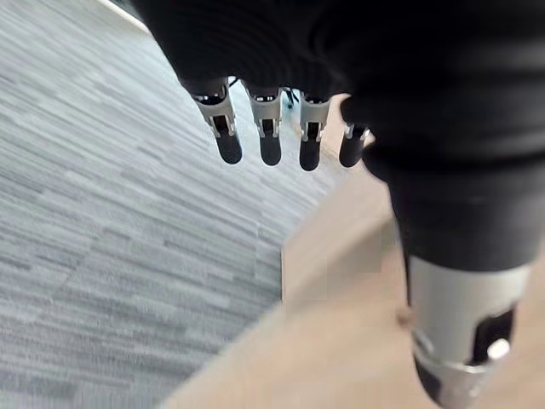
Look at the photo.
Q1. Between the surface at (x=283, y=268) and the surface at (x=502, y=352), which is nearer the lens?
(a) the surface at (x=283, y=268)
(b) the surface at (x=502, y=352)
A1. (b) the surface at (x=502, y=352)

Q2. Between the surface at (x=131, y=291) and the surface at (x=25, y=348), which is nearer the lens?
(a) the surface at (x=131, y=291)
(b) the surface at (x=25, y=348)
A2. (b) the surface at (x=25, y=348)

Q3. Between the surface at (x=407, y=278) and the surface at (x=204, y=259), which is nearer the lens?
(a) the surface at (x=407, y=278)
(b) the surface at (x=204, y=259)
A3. (a) the surface at (x=407, y=278)

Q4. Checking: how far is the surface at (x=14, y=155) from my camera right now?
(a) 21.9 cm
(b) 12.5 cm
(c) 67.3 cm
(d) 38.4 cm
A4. (c) 67.3 cm

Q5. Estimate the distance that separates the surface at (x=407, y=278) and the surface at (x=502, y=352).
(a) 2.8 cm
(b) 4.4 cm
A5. (a) 2.8 cm

